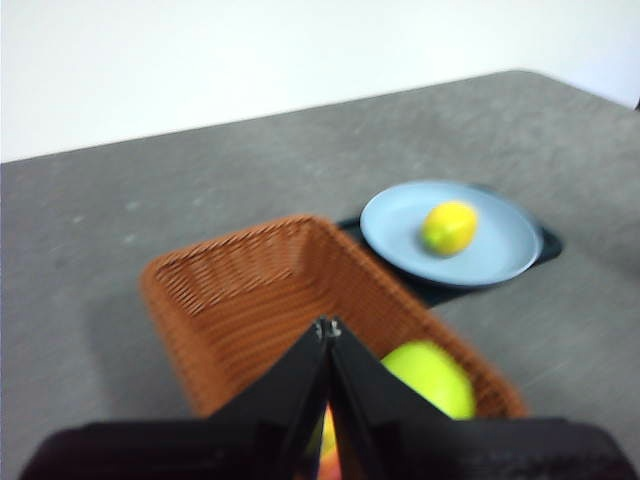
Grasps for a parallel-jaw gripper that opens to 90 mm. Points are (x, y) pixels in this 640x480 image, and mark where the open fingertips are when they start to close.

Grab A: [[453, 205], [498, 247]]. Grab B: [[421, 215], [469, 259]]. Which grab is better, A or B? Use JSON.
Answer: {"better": "B", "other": "slips"}

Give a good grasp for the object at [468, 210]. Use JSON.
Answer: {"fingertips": [[413, 227], [482, 243]]}

